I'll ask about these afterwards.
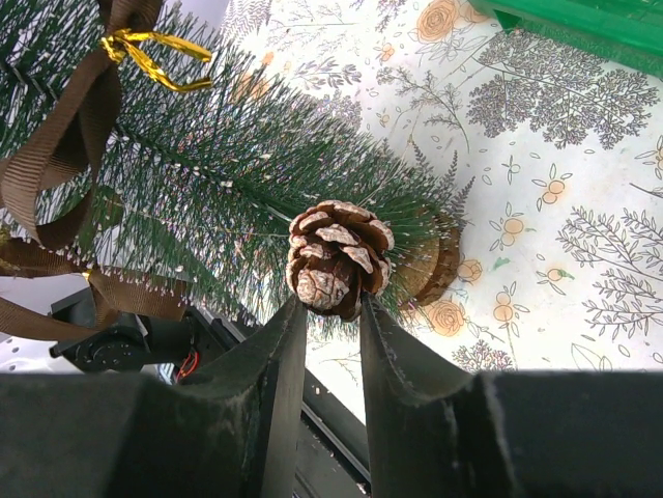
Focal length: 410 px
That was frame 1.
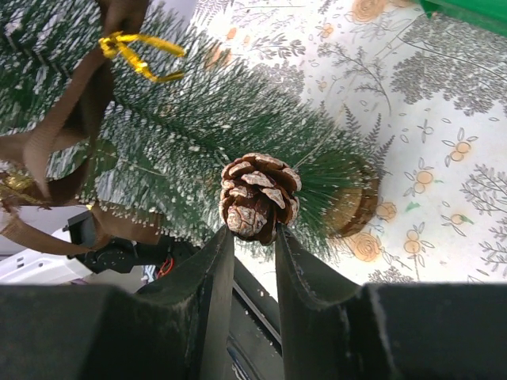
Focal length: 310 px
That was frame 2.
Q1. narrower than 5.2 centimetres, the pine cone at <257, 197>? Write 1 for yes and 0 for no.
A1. 1

